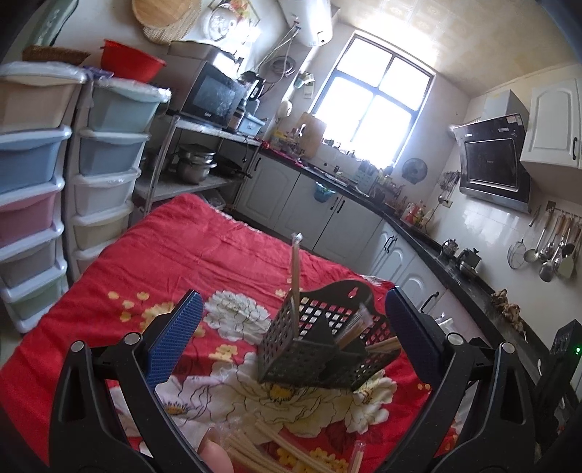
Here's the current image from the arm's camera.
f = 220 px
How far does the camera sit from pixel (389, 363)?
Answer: Approx. 26.6 cm.
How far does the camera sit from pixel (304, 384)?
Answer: Approx. 25.9 cm.
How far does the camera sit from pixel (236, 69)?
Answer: Approx. 137.4 cm.
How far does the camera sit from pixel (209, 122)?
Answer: Approx. 96.3 cm.
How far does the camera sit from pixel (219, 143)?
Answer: Approx. 185.6 cm.
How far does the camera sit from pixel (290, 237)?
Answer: Approx. 206.8 cm.
